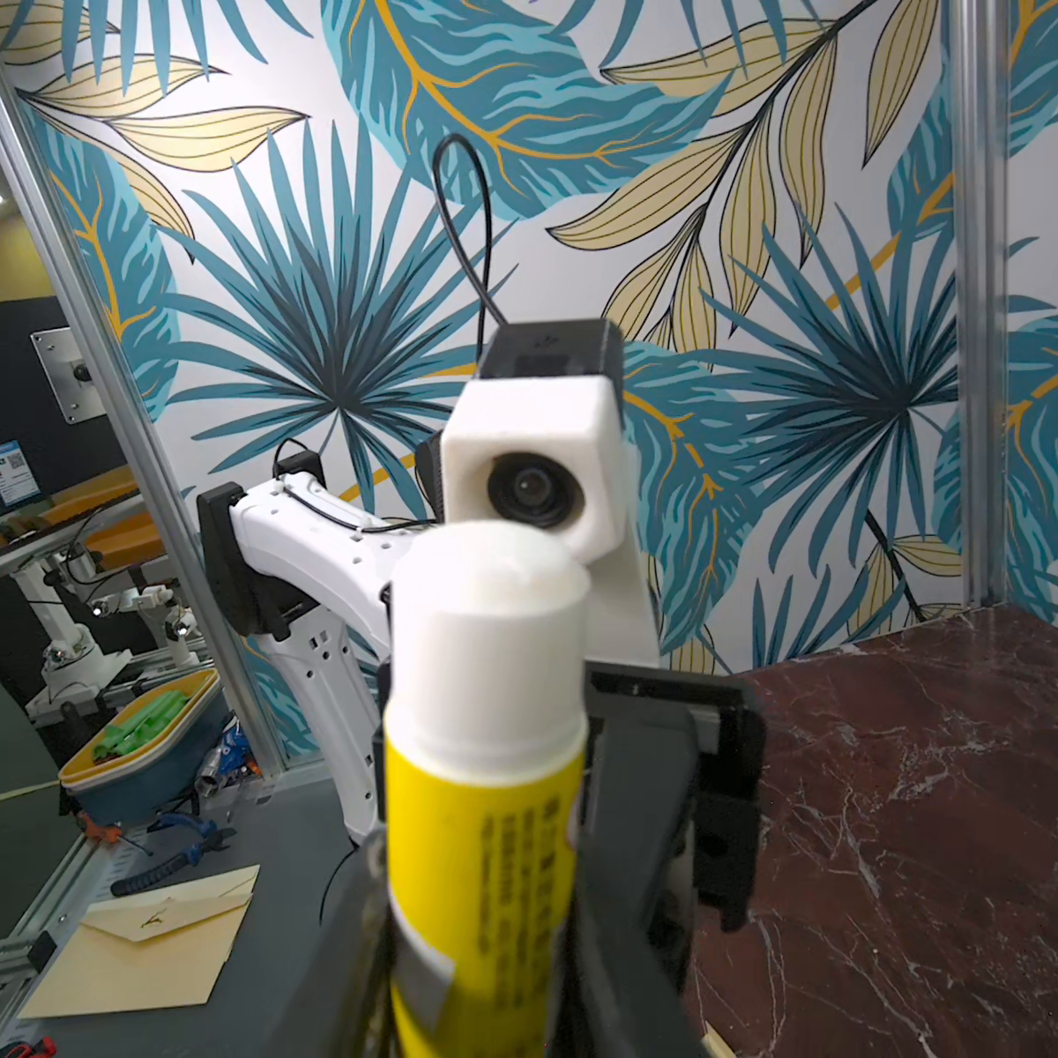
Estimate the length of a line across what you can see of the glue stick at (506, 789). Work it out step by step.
Real size ≈ 2.4 cm
Edges: (385, 788), (578, 791)
Size in the image = √((578 - 385)² + (791 - 788)²) = 193 px
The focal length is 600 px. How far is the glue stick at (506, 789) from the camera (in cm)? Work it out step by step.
Depth = focal length · real size / size in the image = 600 · 2.4 / 193 = 7.5 cm
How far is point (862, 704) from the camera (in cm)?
68.3
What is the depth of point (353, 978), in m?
0.07
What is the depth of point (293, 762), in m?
0.86
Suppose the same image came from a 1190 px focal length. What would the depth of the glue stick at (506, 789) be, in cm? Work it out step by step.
Depth = focal length · real size / size in the image = 1190 · 2.4 / 193 = 14.8 cm
